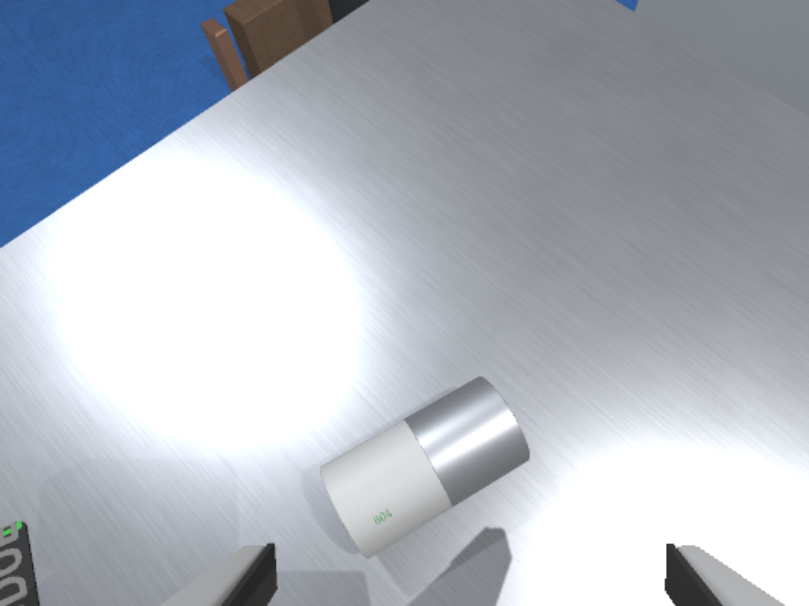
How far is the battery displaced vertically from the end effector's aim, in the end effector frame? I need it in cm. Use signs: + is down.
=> -0.6
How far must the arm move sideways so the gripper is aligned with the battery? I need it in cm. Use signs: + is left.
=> 1.3
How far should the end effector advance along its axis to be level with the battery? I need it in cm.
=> 4.6
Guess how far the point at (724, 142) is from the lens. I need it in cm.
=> 24.6
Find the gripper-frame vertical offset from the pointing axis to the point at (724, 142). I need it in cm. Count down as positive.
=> -12.6
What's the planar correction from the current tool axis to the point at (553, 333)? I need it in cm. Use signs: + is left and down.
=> [-3.4, -4.1]
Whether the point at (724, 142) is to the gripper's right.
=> Yes.
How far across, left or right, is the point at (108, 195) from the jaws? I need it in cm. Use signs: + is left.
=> 16.1
